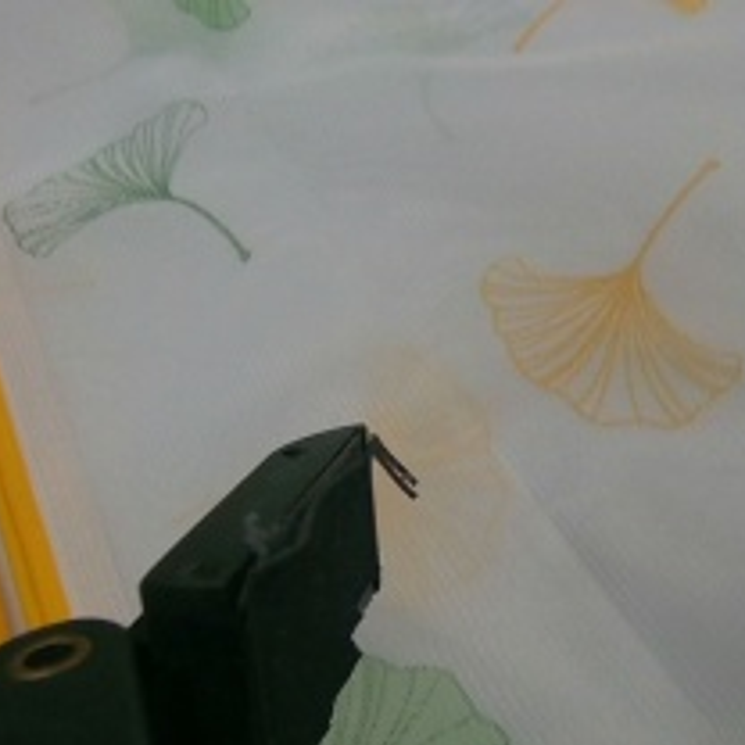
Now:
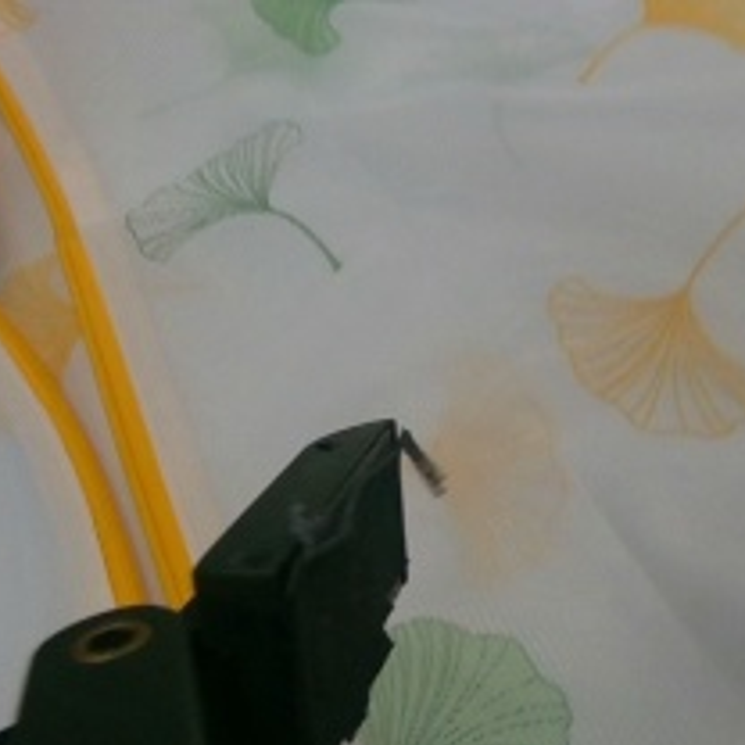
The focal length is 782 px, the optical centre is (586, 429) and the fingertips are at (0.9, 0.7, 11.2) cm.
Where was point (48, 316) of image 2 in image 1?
out of view
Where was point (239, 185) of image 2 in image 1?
[136, 172]
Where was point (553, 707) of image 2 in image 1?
out of view
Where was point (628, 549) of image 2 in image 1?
[579, 557]
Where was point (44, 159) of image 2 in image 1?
out of view
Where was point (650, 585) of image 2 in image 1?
[604, 598]
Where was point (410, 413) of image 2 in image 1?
[329, 413]
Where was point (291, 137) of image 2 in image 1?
[196, 118]
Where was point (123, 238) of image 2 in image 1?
[0, 232]
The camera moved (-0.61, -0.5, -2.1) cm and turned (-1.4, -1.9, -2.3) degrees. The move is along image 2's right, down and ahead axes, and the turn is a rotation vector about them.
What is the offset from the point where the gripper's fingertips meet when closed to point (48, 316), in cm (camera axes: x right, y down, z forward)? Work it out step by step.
Match in image 1: out of view, so can't triangulate
Estimated depth ≈ 19.5 cm
Right of the camera ≈ -13.6 cm
Down from the camera ≈ -2.8 cm
Offset = (right, down, depth) - fingertips = (-13.6, -2.8, 19.5) - (0.9, 0.7, 11.2) = (-14.5, -3.5, 8.3) cm
Between the fingers? no
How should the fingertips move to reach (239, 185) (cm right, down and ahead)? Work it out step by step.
Match in image 1: (136, 172)
Lens distortion: small
Corrected for the turn = (136, 172) rotated by (1.4, 1.9, 2.3) degrees = (177, 138)
Parallax in x = 177 - 239 = -62 px
Pixels from centre = 177 - 586 = -409 px
Depth = (focal length * move right - pixels from centre * move ahead) / parallax = (782 * (-0.61) - (-409) * (-2.1)) / (-62) = (-477.02 - 858.9) / (-62) = -1335.92 / (-62) = 21.5 cm
Right of the camera = (x - centre x) * depth / focal length = (239 - 586) * 21.5 / 782 = -9.5 cm
Down from the camera = (y - centre y) * depth / focal length = (185 - 429) * 21.5 / 782 = -6.7 cm
Offset = (right, down, depth) - fingertips = (-9.5, -6.7, 21.5) - (0.9, 0.7, 11.2) = (-10.4, -7.4, 10.3) cm
Between the fingers? no
